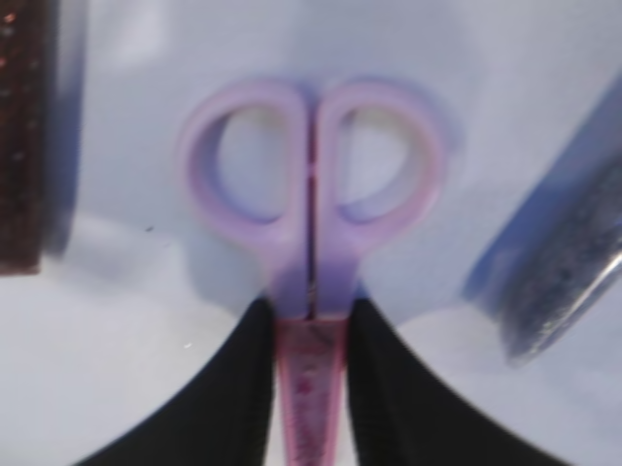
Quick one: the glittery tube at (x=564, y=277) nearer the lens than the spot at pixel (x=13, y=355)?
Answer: Yep.
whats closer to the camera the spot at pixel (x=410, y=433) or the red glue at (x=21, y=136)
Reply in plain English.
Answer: The spot at pixel (x=410, y=433) sits closer.
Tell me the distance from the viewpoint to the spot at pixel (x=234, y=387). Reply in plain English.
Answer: About 8.0 centimeters.
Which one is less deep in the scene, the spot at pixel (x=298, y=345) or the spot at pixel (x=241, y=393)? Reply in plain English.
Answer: The spot at pixel (x=241, y=393) is the nearer one.
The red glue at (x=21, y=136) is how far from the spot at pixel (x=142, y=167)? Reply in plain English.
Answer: ~2.2 centimeters
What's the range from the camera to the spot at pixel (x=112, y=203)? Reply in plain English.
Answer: 10.5 centimeters.
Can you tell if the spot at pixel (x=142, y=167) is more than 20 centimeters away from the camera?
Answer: Nope.
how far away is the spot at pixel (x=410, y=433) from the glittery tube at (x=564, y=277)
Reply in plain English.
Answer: Roughly 5.3 centimeters.
